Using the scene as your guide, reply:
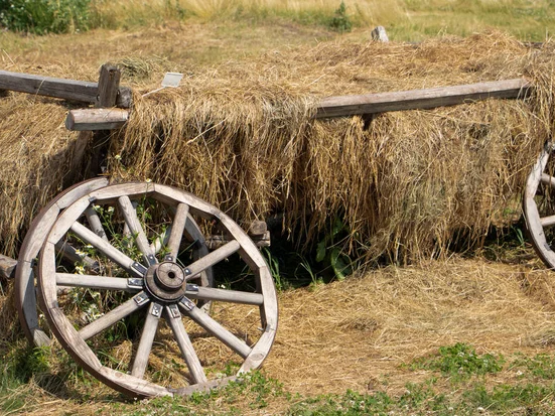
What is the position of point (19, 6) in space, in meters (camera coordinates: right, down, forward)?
(-3.39, -2.65, 20.02)

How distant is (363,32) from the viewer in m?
21.8

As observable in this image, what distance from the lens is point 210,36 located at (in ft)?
66.2

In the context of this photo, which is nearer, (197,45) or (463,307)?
(463,307)

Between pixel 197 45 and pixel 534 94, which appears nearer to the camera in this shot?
pixel 534 94

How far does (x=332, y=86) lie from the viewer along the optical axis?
1101 cm

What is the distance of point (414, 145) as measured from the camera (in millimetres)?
10525

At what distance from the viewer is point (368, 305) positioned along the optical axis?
10584mm

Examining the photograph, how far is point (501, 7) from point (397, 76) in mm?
14642

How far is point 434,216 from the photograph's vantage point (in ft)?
35.6

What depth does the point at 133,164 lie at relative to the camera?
9.48 metres

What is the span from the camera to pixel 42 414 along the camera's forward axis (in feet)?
26.4

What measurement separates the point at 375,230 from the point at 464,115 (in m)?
1.04

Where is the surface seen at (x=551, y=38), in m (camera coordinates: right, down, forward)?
(2.29, -1.41, 12.73)

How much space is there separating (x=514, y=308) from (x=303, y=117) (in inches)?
81.2

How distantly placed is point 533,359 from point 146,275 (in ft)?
7.69

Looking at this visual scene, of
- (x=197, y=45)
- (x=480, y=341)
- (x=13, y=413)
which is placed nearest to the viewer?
(x=13, y=413)

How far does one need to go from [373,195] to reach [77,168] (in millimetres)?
2225

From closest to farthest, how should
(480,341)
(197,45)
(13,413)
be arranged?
1. (13,413)
2. (480,341)
3. (197,45)

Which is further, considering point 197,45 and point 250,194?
point 197,45

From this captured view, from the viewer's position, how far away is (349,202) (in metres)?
10.7

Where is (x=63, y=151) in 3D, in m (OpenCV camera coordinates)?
(-1.34, -0.35, 9.58)

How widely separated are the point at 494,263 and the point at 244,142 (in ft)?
9.31
